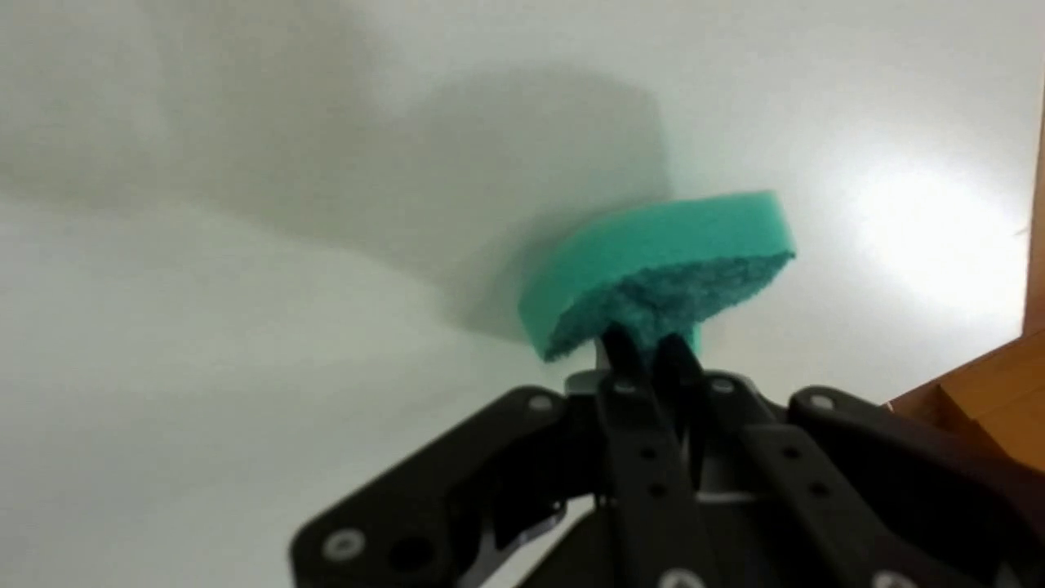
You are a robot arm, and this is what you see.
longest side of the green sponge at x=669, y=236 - 6 centimetres
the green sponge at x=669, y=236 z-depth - 13 centimetres
